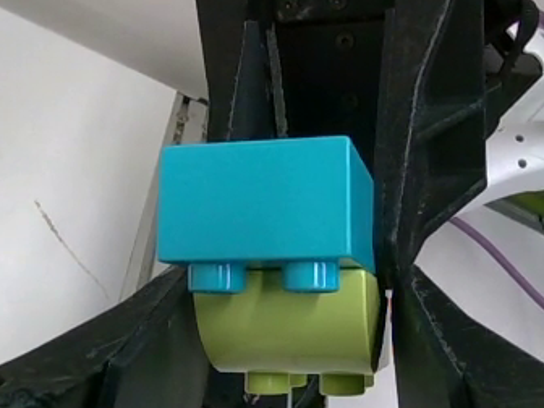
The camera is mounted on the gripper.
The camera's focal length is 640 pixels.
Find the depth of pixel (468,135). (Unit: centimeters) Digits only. 18.0
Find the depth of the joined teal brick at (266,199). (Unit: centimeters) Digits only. 10.0
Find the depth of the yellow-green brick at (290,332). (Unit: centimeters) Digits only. 11.5
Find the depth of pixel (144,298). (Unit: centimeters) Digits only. 11.6
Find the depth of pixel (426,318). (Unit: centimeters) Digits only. 10.3
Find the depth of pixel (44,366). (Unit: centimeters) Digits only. 8.5
